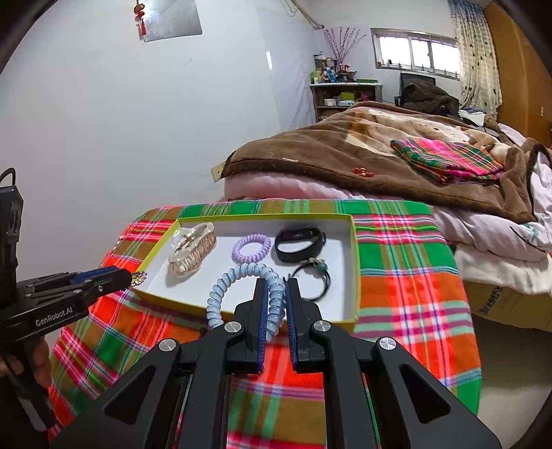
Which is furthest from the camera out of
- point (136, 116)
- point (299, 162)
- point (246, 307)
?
point (136, 116)

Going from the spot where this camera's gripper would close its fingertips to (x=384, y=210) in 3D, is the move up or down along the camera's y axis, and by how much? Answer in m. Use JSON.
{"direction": "up", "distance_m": 0.072}

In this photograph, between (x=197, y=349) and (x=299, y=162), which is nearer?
(x=197, y=349)

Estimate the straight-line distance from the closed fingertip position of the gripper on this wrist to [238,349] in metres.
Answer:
0.062

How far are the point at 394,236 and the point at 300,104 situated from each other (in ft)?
6.537

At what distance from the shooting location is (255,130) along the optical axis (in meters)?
1.428

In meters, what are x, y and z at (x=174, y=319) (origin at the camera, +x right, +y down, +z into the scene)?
(-0.120, 0.105, 0.220)

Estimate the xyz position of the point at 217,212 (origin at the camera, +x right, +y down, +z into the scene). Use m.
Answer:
(-0.106, -0.037, 0.386)

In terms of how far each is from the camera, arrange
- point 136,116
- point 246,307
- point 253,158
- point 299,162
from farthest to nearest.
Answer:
point 136,116 > point 253,158 > point 299,162 > point 246,307

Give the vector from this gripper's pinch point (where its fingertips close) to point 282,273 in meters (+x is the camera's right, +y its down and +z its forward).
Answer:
(0.009, 0.013, 0.119)

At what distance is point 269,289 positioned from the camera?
0.423ft

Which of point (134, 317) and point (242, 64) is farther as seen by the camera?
point (242, 64)

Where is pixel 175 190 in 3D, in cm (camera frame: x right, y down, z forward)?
(-53.2, -22.3, 104.6)

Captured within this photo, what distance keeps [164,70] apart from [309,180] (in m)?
0.995

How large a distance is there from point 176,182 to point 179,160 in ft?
0.403

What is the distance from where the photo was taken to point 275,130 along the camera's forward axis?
1.599 metres

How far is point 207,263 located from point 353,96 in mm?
2323

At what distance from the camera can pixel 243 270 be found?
13.9cm

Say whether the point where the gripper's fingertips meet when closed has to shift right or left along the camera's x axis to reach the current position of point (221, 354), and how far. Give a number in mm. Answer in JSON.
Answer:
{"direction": "left", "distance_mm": 19}

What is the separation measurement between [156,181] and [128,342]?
0.930 metres

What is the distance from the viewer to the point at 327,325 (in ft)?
0.258

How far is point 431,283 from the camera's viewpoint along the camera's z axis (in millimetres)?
189

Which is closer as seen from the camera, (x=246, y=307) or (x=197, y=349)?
(x=197, y=349)

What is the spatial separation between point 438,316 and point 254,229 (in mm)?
268

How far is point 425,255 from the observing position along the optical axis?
22.3cm

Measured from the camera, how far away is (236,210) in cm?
37.8

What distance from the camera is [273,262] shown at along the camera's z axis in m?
0.266
